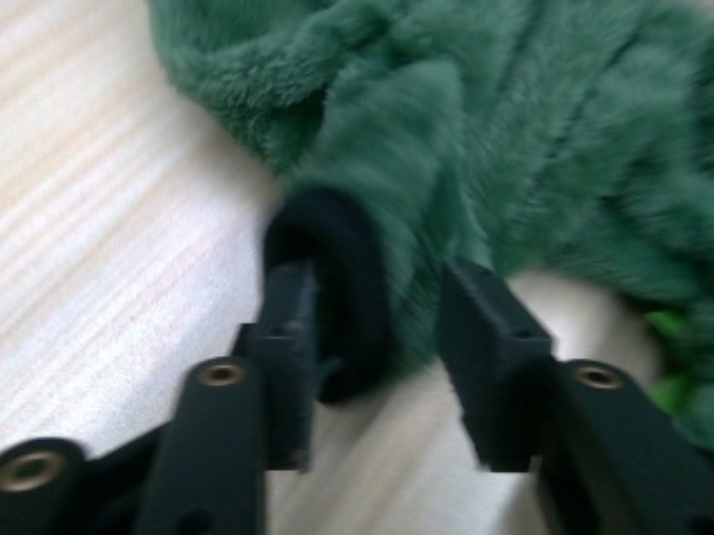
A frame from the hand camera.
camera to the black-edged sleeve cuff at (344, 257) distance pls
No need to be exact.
10 cm

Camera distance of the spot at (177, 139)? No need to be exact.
14 cm

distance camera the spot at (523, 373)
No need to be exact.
7 cm

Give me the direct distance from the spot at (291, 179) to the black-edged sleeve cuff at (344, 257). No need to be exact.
4 cm

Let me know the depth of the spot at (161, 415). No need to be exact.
12 cm

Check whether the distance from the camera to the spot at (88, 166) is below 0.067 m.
no

